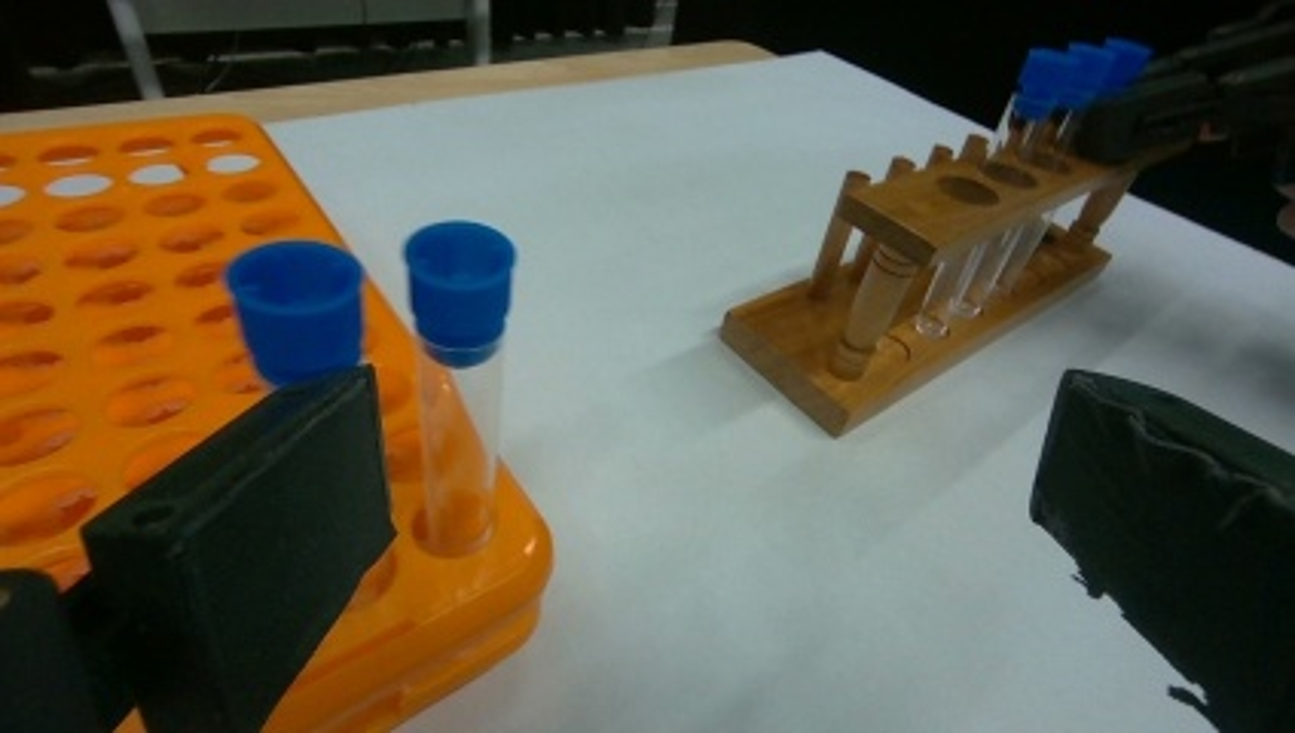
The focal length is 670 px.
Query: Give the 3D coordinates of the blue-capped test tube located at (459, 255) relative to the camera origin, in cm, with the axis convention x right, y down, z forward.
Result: (-2.9, -1.7, 10.2)
